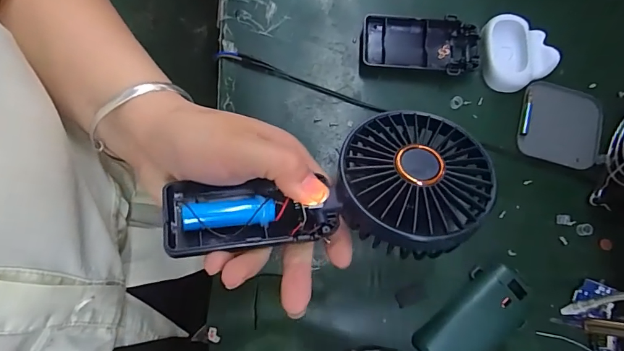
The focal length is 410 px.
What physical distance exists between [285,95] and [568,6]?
28.0 cm

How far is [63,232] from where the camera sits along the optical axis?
0.766ft

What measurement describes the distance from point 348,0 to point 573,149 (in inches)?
8.73

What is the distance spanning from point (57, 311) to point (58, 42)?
160mm

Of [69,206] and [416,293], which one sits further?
[416,293]

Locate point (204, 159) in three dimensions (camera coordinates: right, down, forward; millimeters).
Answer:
(-58, -9, 222)

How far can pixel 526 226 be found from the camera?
1.065 feet

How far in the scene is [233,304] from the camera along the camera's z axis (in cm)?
29.8

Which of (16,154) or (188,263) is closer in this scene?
(16,154)

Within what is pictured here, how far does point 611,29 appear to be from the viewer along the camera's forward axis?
391 mm

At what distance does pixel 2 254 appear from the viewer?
0.200 meters

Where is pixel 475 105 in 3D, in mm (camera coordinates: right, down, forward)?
(134, -57, 339)

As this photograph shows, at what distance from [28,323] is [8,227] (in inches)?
2.05

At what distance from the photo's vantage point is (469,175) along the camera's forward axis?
231mm

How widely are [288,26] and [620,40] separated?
1.043 ft

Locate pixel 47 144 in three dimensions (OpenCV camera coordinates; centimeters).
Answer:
(-14.9, -1.7, 23.3)

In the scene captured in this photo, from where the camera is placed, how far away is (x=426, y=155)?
0.770ft

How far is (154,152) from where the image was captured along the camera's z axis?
23.7 centimetres

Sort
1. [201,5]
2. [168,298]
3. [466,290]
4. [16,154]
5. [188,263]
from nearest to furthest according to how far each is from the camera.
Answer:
[16,154] < [466,290] < [188,263] < [168,298] < [201,5]

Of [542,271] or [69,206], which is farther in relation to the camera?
[542,271]

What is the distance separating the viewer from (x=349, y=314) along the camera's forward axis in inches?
12.66

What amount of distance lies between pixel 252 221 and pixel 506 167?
21.7 centimetres

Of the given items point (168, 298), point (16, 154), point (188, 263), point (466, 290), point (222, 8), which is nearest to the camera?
point (16, 154)
